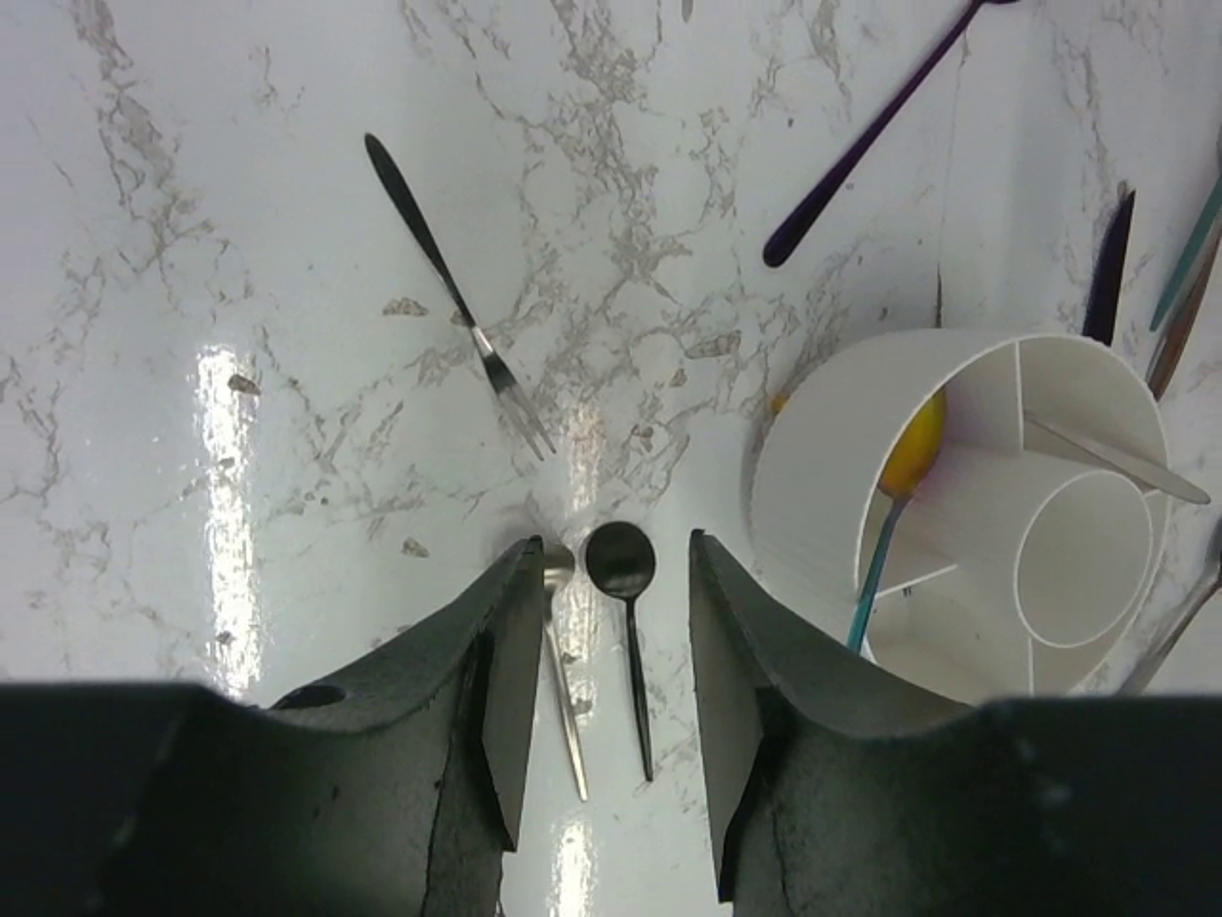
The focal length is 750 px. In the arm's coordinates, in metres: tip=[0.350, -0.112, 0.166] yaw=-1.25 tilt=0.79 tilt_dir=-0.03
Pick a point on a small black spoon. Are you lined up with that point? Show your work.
Small black spoon: at (799, 220)
Going straight down, the gripper lands at: (487, 455)
Offset right in the picture ~ 0.134 m
Offset up in the picture ~ 0.095 m
Picture right, in the arm's axes = (cos(yaw), sin(yaw)) = (cos(-1.25), sin(-1.25)) = (0.315, -0.949)
Picture up, in the arm's axes = (-sin(yaw), cos(yaw)) = (0.949, 0.315)
Move = offset right * picture right + offset up * picture up = 0.134 * (0.315, -0.949) + 0.095 * (0.949, 0.315) = (0.132, -0.097) m
Target = tip + move = (0.350, -0.112) + (0.132, -0.097) = (0.482, -0.209) m
Distance to move = sqrt(0.132**2 + (-0.097)**2) = 0.164 m
Lined up (within 0.02 m)? 0.164 >= 0.02, so no
